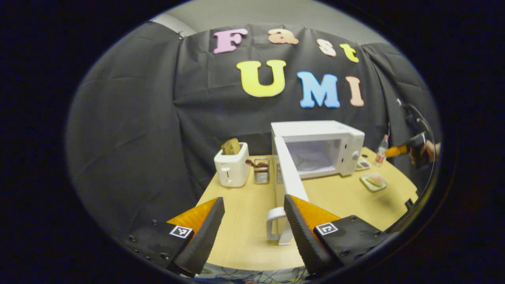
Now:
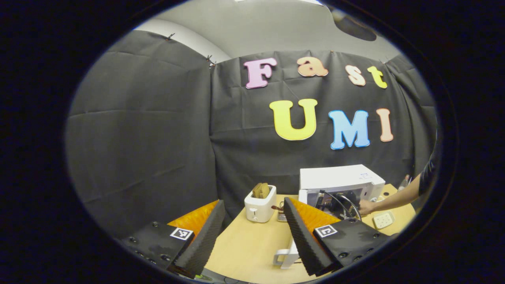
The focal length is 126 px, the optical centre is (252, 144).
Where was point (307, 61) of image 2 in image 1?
[278, 32]
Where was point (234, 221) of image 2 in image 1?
[207, 190]
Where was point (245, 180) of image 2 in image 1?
[213, 141]
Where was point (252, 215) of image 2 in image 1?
[226, 177]
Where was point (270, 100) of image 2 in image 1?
[238, 61]
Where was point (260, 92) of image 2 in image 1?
[228, 55]
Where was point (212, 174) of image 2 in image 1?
[177, 142]
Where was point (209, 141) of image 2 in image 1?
[172, 106]
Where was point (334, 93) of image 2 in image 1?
[303, 57]
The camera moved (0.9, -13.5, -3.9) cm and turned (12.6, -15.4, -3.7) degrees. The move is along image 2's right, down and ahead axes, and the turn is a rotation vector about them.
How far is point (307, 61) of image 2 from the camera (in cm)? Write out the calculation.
Match in image 1: (278, 32)
Lens distortion: too large to triangulate
Estimated depth ≈ 80.4 cm
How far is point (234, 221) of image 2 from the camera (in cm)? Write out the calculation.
Match in image 1: (207, 190)
Lens distortion: too large to triangulate
Estimated depth ≈ 57.7 cm
